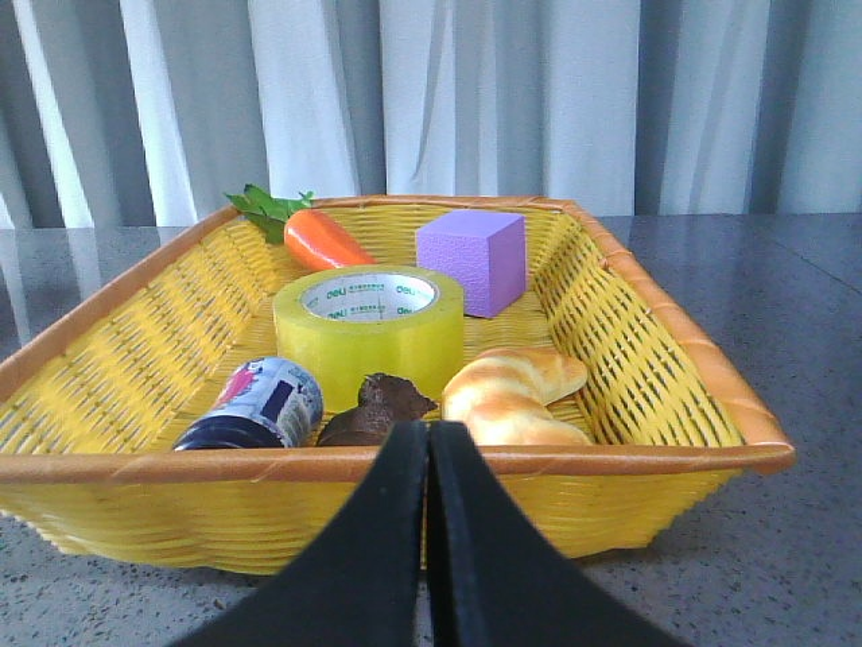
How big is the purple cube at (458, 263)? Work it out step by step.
Actual size ~ 8.0 cm
Opposite edges: (416, 263), (525, 263)
Size in pixels = 525 - 416 = 109 px
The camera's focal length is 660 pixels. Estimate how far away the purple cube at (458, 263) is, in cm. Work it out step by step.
Depth = focal length * actual size / size in pixels = 660 * 8.0 / 109 = 48.4 cm
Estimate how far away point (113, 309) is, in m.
0.339
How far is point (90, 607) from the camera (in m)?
0.255
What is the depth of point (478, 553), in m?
0.072
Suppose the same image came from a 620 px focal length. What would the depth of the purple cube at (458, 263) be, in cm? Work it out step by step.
Depth = focal length * actual size / size in pixels = 620 * 8.0 / 109 = 45.5 cm
